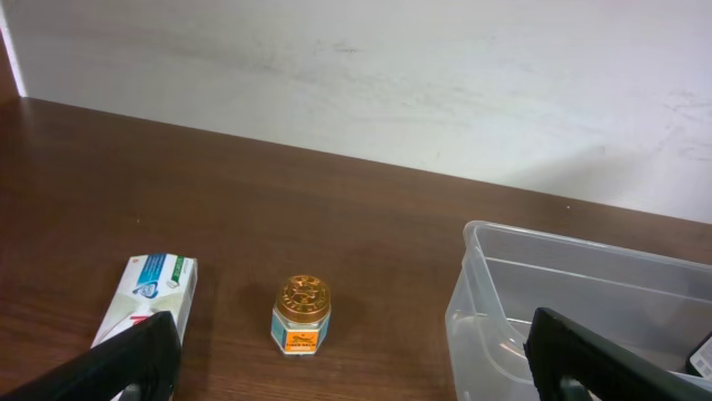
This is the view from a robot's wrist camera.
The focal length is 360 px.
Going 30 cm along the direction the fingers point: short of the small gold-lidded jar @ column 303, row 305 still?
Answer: No
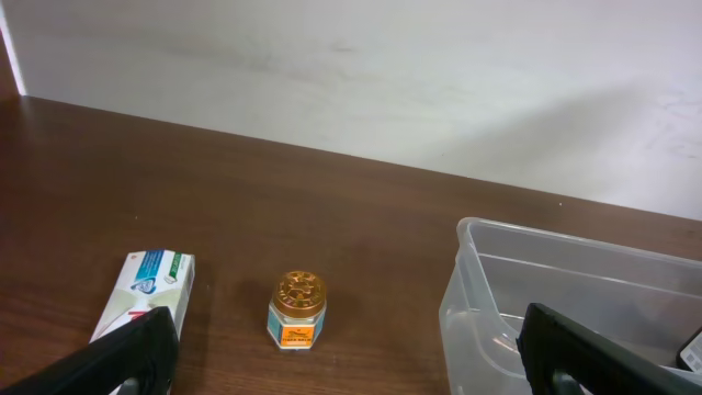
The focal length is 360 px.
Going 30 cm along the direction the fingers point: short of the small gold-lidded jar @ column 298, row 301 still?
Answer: No
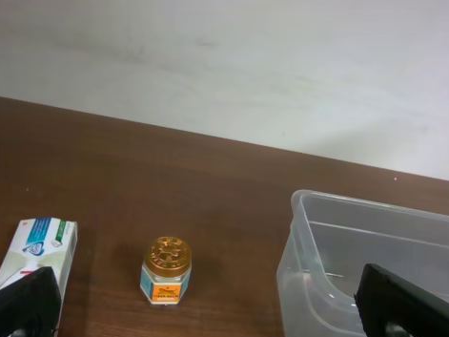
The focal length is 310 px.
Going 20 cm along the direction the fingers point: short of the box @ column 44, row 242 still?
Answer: No
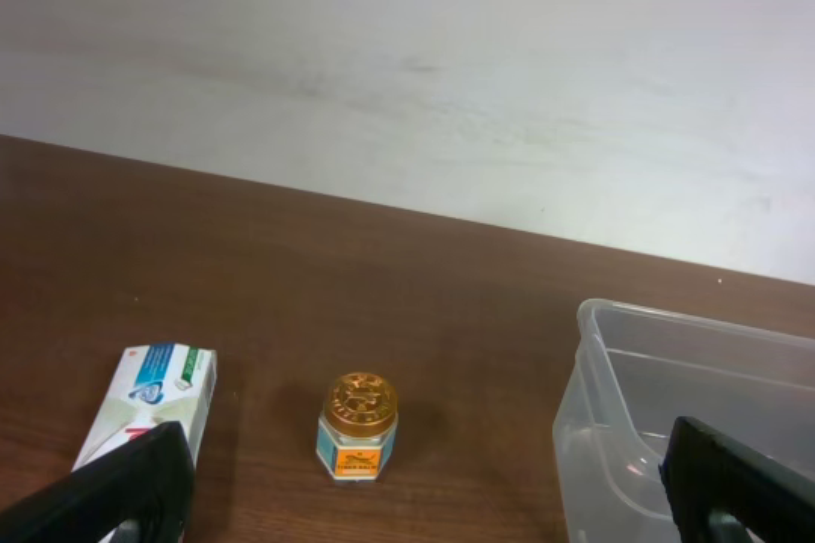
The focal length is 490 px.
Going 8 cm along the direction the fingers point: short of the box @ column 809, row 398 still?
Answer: Yes
